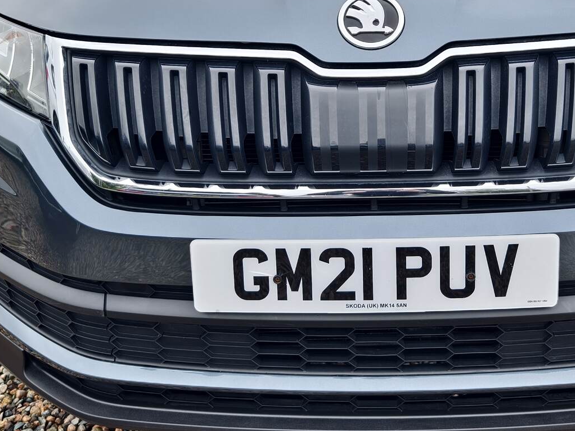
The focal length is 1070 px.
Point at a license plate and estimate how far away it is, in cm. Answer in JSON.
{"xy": [376, 274], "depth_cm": 171.4}
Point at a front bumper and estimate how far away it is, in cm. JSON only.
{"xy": [364, 406], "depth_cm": 178.1}
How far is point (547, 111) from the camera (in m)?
1.733
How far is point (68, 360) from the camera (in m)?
1.832
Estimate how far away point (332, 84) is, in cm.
172.0
